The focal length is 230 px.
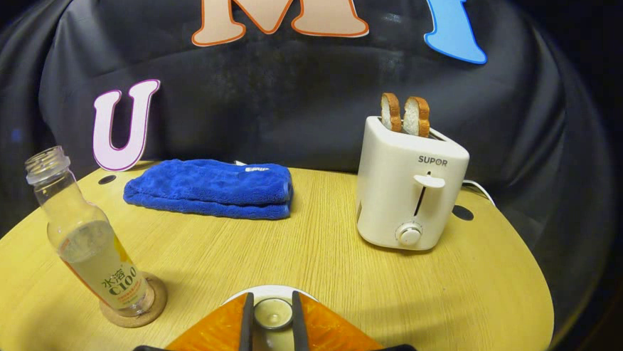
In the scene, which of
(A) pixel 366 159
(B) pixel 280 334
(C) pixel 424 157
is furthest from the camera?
(A) pixel 366 159

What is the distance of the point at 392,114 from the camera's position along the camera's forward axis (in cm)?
31.2

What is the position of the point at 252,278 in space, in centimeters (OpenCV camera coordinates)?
(-6.6, 13.6, 23.4)

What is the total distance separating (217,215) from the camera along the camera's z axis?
1.152 ft

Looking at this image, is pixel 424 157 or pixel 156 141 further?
pixel 156 141

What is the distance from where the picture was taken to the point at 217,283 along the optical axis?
218mm

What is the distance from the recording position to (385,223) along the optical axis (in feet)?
0.918

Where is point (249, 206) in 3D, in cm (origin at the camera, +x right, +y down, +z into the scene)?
(-10.2, 5.6, 36.0)

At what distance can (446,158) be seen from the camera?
23.0 centimetres

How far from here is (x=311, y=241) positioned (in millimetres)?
311

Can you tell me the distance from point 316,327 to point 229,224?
278 millimetres

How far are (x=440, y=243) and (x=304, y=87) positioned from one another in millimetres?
436

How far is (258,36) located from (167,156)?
47.1 centimetres

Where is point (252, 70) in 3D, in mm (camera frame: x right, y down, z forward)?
(-123, -278, 465)

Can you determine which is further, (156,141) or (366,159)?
(156,141)

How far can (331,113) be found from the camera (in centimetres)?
49.8

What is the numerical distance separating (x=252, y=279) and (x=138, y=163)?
0.615 metres

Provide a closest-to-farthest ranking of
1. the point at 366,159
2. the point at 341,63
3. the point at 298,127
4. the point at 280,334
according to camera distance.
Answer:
the point at 280,334 → the point at 366,159 → the point at 341,63 → the point at 298,127

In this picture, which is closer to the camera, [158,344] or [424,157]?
[158,344]

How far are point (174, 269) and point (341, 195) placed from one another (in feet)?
1.105

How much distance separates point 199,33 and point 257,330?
0.612 metres

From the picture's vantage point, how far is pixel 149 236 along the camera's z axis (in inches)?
11.06

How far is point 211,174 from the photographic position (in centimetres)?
44.9
